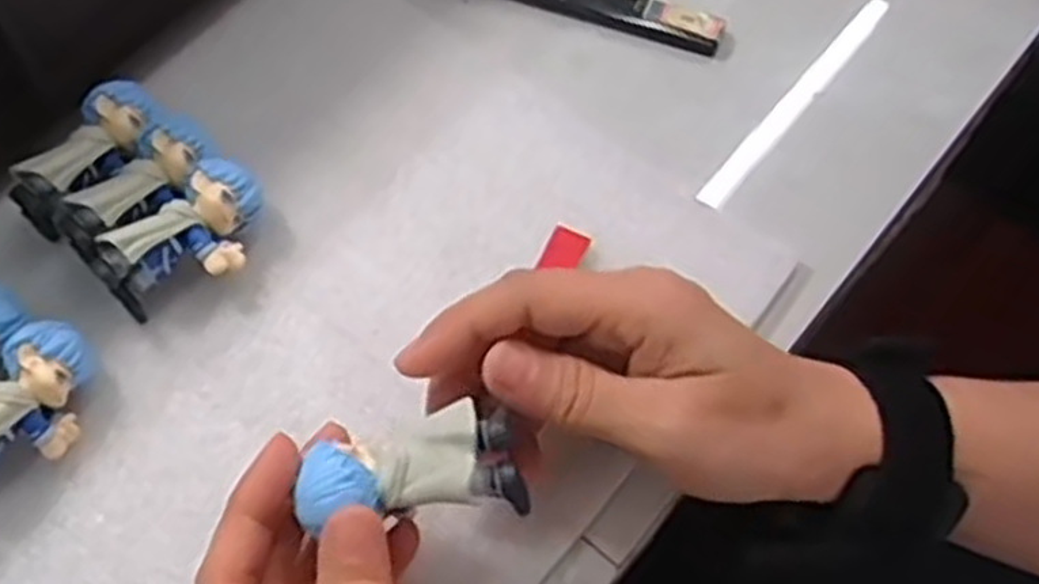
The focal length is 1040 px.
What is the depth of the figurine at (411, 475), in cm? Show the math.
Edge pixels: (292, 500), (525, 478)
Physical span ~ 6.3 cm
Span in the image = sqrt((525 - 292)**2 + (500 - 478)**2) = 234 px
Depth = focal length * physical span / span in the image = 1040 * 6.3 / 234 = 28.0 cm
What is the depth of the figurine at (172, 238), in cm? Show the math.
Edge pixels: (113, 292), (260, 187)
Physical span ~ 6.3 cm
Span in the image = sqrt((260 - 113)**2 + (292 - 187)**2) = 181 px
Depth = focal length * physical span / span in the image = 1040 * 6.3 / 181 = 36.2 cm
